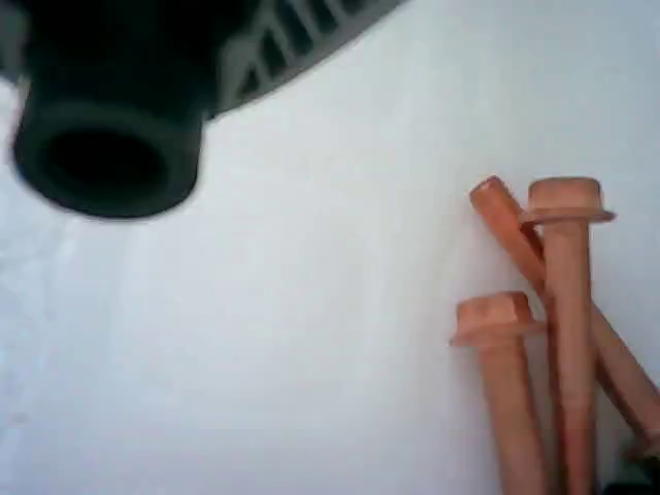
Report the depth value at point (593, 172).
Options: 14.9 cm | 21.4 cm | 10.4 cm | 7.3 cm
21.4 cm
